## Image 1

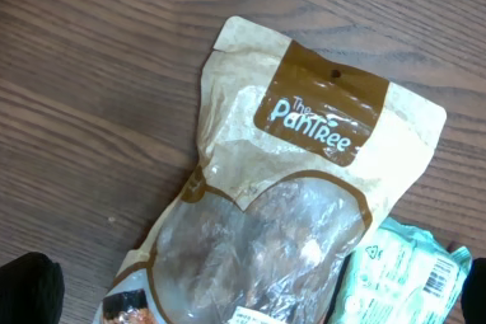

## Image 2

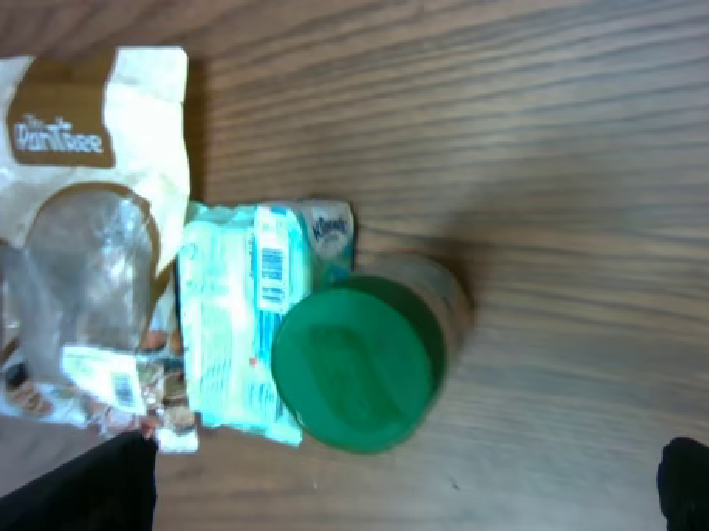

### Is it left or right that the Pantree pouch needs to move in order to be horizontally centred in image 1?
Left

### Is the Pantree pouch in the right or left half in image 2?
Left

